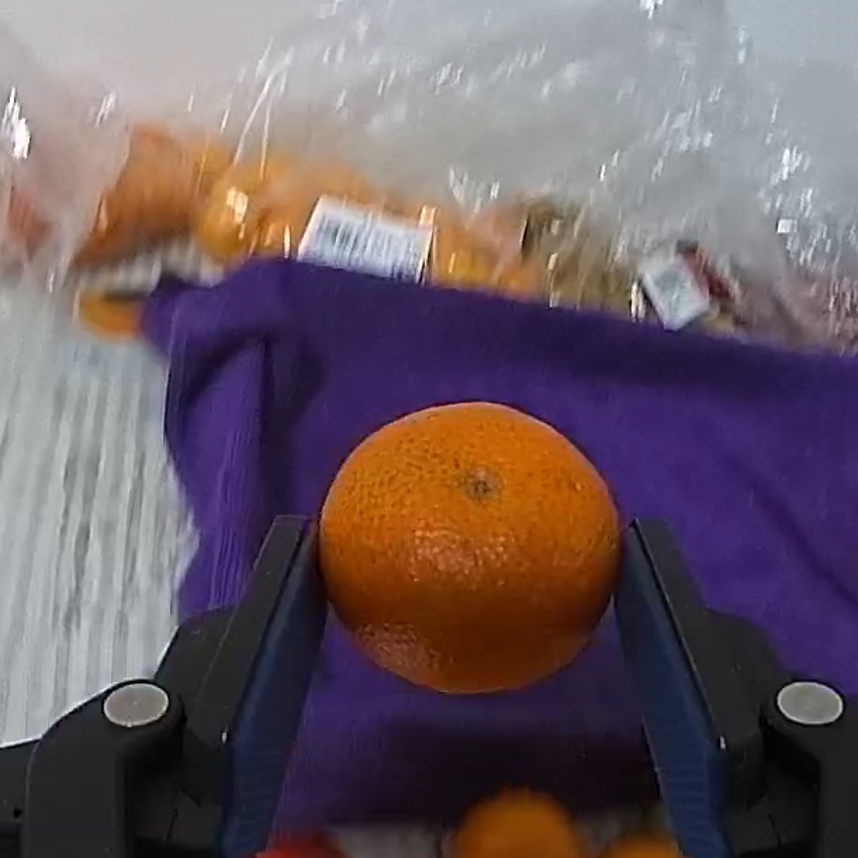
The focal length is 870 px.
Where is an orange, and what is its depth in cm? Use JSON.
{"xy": [464, 526], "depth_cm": 11.0}
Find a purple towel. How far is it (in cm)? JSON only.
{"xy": [768, 457], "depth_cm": 37.5}
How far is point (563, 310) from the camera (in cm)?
37.5
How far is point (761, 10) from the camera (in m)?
0.51
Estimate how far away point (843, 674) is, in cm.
27.3
